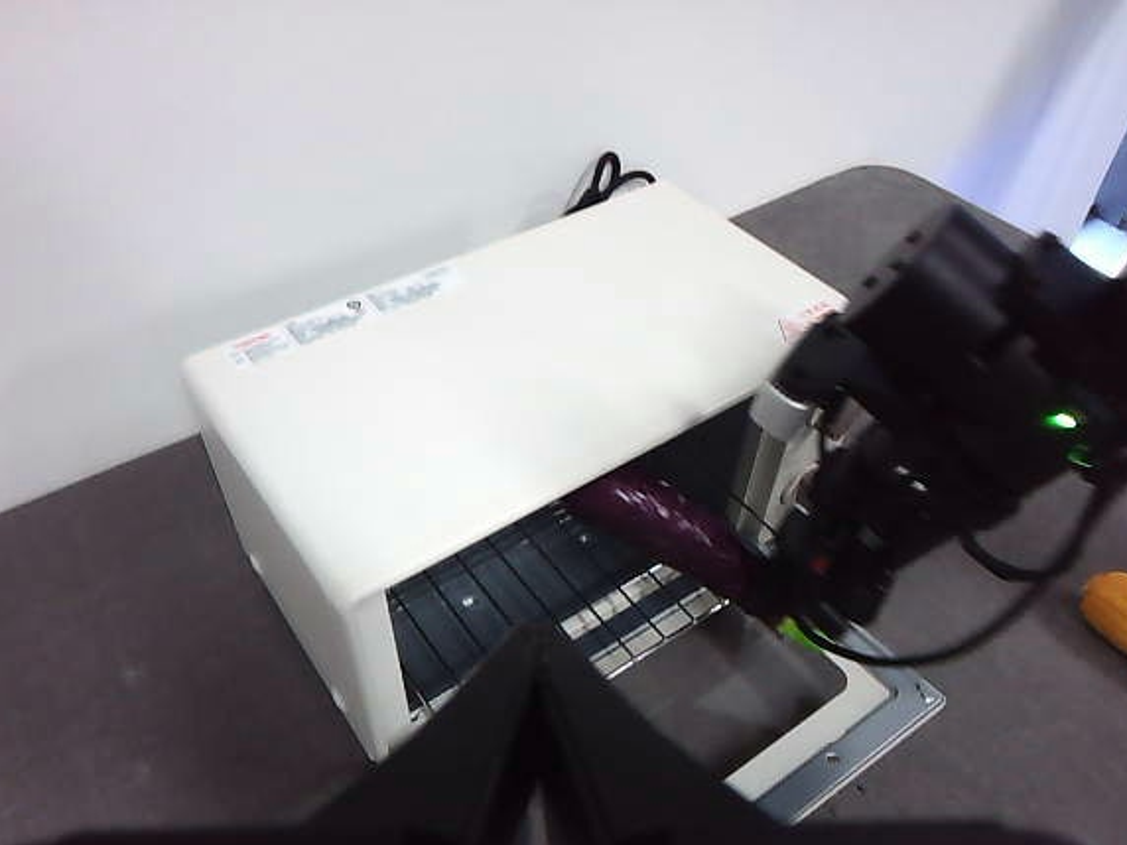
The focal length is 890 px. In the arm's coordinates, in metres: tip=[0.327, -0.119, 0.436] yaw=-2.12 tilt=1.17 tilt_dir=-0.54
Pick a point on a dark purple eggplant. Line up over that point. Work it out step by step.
Dark purple eggplant: at (635, 507)
Where the gripper would land: below the picture
Offset right in the picture ≈ 0.047 m
Offset up in the picture ≈ 0.272 m
Picture right, in the arm's axes = (cos(yaw), sin(yaw)) = (cos(-2.12), sin(-2.12)) = (-0.522, -0.853)
Picture up, in the arm's axes = (-sin(yaw), cos(yaw)) = (0.853, -0.522)
Move = offset right * picture right + offset up * picture up = 0.047 * (-0.522, -0.853) + 0.272 * (0.853, -0.522) = (0.207, -0.182) m
New position = tip + move = (0.327, -0.119) + (0.207, -0.182) = (0.534, -0.301) m
Distance to move = sqrt(0.207^2 + (-0.182)^2) = 0.276 m
Lined up before the move (within 0.02 m)? 0.276 >= 0.02, so no
